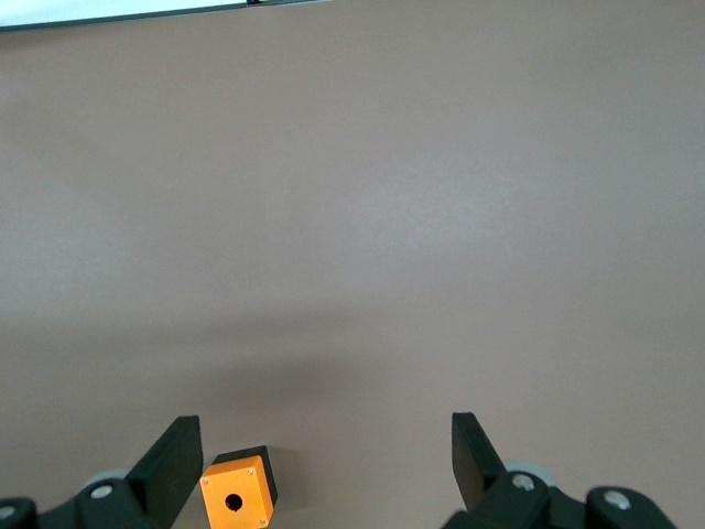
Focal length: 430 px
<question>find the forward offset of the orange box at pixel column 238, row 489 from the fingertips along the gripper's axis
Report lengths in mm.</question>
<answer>332 millimetres.</answer>
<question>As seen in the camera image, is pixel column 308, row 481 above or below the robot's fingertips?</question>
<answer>Below.</answer>
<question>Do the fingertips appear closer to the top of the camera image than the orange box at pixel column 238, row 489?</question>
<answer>Yes.</answer>
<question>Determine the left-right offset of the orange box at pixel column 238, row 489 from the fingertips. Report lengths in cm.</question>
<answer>13.0 centimetres to the left.</answer>
